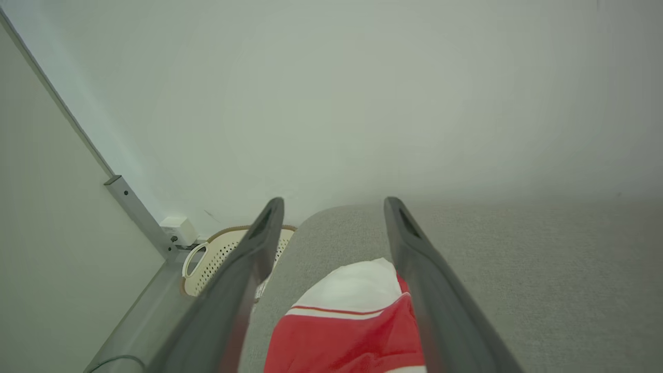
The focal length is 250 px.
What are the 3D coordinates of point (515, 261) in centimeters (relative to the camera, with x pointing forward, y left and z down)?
(26.4, -19.8, 9.0)

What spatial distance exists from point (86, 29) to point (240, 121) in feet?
1.194

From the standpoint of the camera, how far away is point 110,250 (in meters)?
0.611

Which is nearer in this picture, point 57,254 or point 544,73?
point 544,73

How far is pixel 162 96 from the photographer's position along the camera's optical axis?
52.2 cm

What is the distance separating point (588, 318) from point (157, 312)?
2.832ft

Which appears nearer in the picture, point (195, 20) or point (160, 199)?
point (195, 20)

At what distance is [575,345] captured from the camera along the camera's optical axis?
187mm

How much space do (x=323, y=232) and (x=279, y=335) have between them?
7.14 inches

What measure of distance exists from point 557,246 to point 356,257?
0.739 feet

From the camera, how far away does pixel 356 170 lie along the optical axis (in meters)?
0.509

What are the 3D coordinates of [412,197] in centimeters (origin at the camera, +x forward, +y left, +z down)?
(51.3, -16.5, 4.1)

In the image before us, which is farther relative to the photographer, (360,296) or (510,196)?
(510,196)

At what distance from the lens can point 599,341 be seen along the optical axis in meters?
0.185

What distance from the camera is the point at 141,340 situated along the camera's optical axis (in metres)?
0.595

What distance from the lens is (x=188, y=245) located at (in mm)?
728

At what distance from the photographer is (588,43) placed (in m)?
0.320
